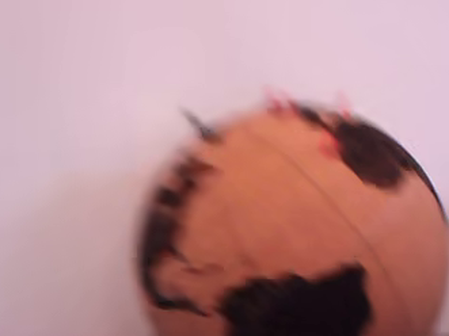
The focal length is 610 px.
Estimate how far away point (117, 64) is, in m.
0.508
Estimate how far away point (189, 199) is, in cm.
40.0
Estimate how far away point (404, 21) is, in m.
0.682
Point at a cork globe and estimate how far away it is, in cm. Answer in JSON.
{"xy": [293, 241], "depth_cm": 37.7}
